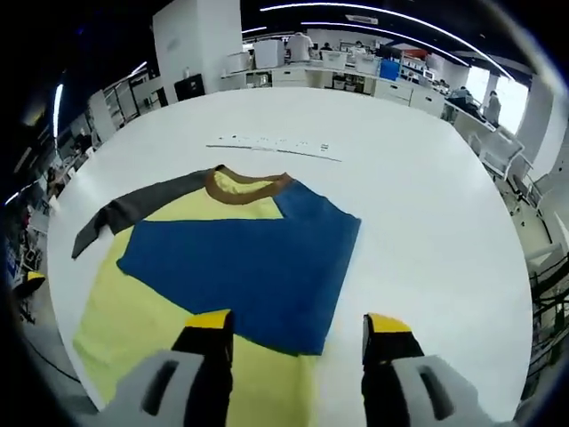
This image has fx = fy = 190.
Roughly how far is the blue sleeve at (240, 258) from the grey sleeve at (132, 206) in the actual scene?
Straight line: 0.259 meters.

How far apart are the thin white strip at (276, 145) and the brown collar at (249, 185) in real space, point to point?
The distance is about 0.125 meters.

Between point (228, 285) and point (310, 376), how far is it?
roughly 0.111 meters

